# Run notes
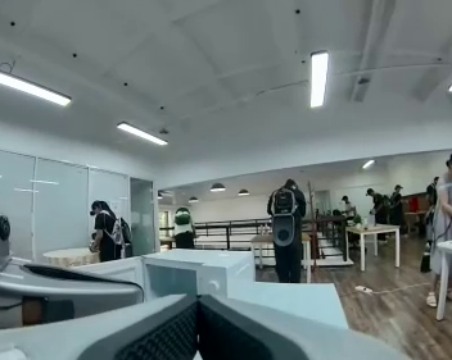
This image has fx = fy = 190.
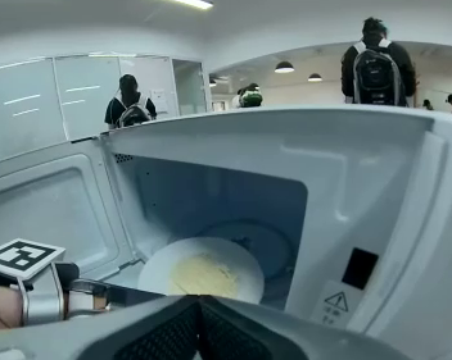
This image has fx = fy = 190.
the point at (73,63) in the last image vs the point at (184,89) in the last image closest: the point at (73,63) in the last image
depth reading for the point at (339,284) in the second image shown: 0.08 metres
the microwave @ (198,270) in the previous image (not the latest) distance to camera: 0.66 metres
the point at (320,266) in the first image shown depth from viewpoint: 3.61 metres
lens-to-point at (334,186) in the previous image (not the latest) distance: 5.87 metres
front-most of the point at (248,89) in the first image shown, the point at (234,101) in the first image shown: the point at (234,101) in the first image shown
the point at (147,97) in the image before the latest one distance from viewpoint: 3.72 metres
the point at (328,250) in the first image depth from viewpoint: 4.45 metres
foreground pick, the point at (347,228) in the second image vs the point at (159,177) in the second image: the point at (347,228) in the second image
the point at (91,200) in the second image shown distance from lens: 0.26 metres
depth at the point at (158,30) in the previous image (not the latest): 2.29 metres
